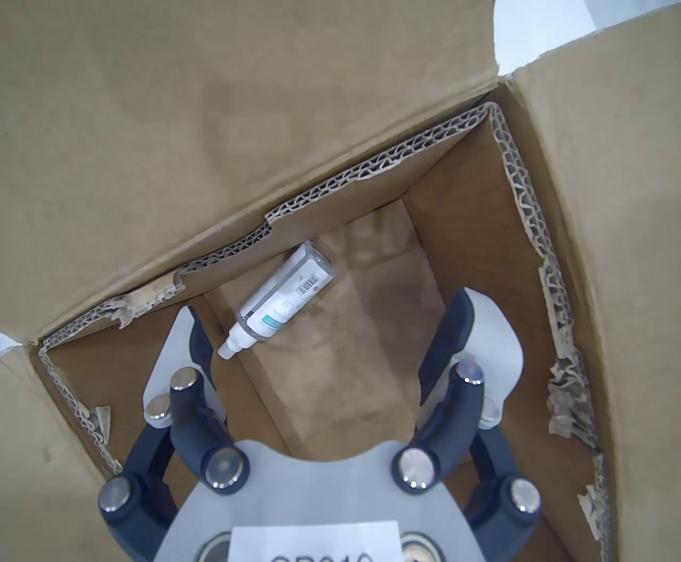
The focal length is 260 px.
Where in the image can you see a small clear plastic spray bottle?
(282,304)

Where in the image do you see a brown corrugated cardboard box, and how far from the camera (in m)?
(467, 239), 0.143 m

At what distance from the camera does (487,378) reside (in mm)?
78

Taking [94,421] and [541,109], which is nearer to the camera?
[541,109]

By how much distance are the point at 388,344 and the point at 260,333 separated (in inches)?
4.90

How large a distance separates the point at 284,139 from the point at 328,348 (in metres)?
0.219

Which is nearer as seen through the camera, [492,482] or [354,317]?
[492,482]

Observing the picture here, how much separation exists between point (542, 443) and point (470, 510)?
0.479ft

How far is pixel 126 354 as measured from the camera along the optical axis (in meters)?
0.164

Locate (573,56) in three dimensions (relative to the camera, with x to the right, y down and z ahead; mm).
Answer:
(74, -69, 68)

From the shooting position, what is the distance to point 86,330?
129mm

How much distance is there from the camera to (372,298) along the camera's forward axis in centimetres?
25.0

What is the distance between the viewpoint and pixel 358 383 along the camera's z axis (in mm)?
269

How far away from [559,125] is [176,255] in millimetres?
139

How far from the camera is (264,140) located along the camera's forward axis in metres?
0.076

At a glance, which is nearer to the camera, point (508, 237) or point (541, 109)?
point (541, 109)

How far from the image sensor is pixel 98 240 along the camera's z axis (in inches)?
3.52

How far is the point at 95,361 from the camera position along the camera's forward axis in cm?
14.3

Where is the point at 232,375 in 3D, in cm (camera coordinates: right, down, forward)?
(-9.7, 9.2, 25.0)
